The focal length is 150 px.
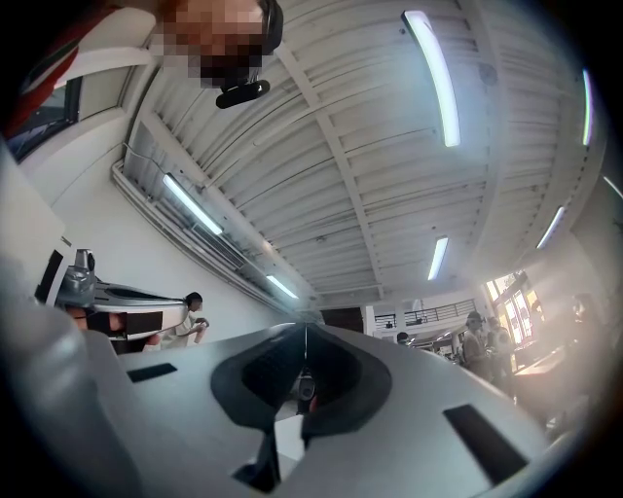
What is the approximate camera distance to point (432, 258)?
1.879 metres

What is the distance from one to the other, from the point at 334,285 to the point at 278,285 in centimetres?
128.5

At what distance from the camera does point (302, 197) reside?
68.99 inches

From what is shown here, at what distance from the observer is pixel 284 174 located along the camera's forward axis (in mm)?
1540

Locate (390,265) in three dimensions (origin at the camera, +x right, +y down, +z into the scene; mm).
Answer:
(1510, 252, 2539)

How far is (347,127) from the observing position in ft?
3.614

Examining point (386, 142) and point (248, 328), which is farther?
point (248, 328)

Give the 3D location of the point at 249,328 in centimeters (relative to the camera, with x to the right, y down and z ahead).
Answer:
(-153.1, 194.7, 332.7)

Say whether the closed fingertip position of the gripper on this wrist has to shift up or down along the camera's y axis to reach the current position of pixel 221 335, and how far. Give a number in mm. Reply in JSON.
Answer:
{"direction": "down", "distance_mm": 1756}

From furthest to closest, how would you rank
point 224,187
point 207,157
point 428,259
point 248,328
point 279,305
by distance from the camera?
1. point 279,305
2. point 248,328
3. point 428,259
4. point 224,187
5. point 207,157

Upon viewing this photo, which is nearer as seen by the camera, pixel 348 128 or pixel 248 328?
pixel 348 128

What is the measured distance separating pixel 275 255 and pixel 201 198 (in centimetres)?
154.4

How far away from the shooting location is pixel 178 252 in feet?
7.518

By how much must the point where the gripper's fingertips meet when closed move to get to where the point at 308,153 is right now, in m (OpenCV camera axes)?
(-0.013, -1.060, 1.227)

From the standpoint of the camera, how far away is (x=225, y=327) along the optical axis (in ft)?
9.130

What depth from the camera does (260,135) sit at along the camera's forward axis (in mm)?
1203

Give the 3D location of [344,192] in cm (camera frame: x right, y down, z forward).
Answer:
(39.6, -69.5, 161.7)

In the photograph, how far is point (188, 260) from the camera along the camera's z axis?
243.8 centimetres

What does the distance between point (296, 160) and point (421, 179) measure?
4.633ft

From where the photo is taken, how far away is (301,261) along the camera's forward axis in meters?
2.783

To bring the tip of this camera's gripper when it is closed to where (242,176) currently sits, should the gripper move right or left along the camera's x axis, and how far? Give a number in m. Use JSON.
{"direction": "left", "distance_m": 0.815}

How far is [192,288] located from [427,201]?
411.1 centimetres

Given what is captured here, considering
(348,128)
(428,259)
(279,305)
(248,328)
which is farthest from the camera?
(279,305)

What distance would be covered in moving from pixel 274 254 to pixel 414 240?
2335 millimetres

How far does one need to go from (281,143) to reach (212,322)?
336.9 cm

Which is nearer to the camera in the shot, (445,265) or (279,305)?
(445,265)

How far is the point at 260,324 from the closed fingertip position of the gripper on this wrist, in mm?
4255
